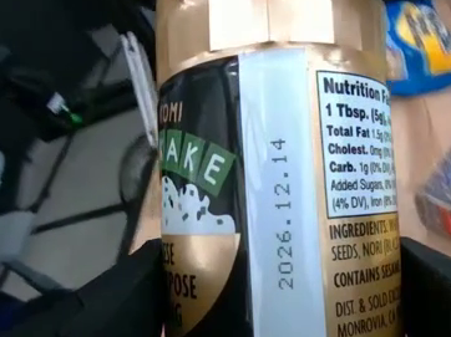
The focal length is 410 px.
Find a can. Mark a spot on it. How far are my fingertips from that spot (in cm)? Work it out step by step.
Where the fingertips would meet: pixel (287, 261), depth ≈ 10.9 cm
Can: pixel (280, 225), depth ≈ 7.5 cm
Forward = object depth - fingertip depth = 7.5 - 10.9 = -3.4 cm
Right of the fingertips ≈ -0.5 cm
Down from the fingertips ≈ -1.2 cm
Straight-line distance = √(forward² + right² + down²) = √((-3.4)² + (-0.5)² + (-1.2)²) = 3.6 cm
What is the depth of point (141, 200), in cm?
48.4
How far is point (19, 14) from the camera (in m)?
2.75
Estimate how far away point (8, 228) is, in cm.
76.2
